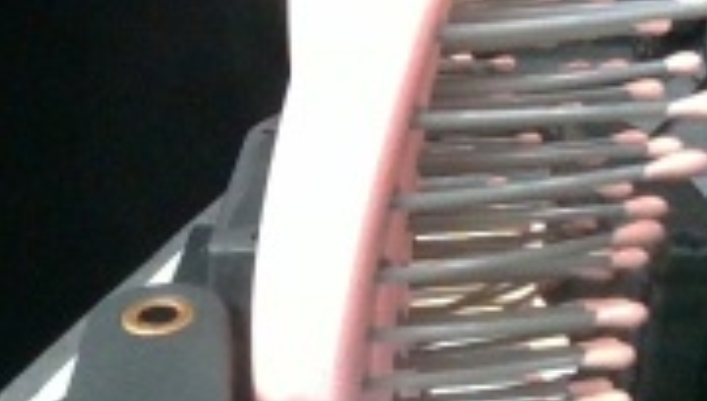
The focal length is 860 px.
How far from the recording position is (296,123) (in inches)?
2.61

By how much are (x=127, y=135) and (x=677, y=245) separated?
1236 millimetres

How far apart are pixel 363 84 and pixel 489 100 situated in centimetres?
1.5

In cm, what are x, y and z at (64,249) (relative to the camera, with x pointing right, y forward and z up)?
(-41.1, 122.4, -6.8)

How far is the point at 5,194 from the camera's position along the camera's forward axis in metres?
1.14

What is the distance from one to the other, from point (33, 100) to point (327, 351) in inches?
45.66

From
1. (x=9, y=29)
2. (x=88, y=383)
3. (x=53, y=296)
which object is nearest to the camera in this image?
(x=88, y=383)

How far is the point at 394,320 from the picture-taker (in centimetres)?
7.6

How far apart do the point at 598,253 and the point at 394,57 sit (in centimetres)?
2.8

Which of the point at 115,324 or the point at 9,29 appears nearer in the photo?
the point at 115,324

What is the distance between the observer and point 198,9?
50.85 inches

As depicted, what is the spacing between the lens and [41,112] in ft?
3.76

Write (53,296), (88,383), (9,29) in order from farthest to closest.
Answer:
(53,296) > (9,29) > (88,383)

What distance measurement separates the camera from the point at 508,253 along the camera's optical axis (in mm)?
77

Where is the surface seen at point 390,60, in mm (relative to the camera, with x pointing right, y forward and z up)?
(3, 64, 10)

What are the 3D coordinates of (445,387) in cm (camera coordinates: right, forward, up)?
(0.8, 7.9, -1.7)

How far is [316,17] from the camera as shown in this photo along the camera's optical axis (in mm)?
65

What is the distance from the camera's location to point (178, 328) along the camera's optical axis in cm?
7.2

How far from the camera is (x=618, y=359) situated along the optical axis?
0.257ft

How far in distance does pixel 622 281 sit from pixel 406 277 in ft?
0.07

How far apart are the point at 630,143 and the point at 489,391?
0.03 meters

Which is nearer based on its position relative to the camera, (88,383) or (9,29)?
(88,383)

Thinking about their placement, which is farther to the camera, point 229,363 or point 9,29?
point 9,29
